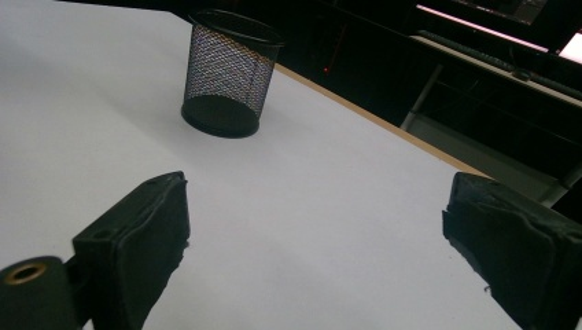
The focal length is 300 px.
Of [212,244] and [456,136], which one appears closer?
[212,244]

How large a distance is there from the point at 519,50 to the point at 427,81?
0.390 m

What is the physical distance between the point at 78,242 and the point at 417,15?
174.1cm

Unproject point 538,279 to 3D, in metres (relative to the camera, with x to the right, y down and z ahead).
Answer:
(0.051, 0.024, 0.061)

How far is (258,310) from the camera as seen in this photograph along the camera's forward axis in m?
0.161

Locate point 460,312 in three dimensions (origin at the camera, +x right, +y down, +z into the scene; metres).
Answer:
(0.116, 0.101, 0.202)

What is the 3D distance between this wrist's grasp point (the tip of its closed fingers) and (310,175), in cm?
17.3

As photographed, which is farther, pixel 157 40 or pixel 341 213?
pixel 157 40

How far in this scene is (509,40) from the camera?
1.320 m

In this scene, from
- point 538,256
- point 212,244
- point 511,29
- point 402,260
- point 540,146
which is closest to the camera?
point 538,256

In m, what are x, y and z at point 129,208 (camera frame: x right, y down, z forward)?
(-0.037, 0.010, 0.069)

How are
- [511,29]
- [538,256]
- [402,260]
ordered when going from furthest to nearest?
[511,29], [402,260], [538,256]

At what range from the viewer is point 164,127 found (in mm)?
276

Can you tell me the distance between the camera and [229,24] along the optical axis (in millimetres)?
290

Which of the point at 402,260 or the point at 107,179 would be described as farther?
the point at 402,260

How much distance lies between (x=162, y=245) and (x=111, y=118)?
23.3 cm

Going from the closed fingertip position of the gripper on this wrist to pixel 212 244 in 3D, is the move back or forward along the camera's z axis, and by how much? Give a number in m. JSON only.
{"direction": "forward", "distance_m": 0.075}

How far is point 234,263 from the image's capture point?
180 mm

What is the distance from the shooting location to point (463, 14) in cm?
138.1

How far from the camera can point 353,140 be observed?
1.253ft

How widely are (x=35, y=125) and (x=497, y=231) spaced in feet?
0.953

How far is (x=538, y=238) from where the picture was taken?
0.061 meters

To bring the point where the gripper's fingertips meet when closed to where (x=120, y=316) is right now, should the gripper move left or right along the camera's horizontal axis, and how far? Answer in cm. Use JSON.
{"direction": "left", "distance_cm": 4.3}

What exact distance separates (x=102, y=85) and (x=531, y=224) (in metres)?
0.352

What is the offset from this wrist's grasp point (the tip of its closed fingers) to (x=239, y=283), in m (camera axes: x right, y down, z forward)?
(-0.038, 0.061, 0.057)

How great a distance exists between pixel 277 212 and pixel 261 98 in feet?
0.410

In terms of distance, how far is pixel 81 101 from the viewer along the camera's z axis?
0.269m
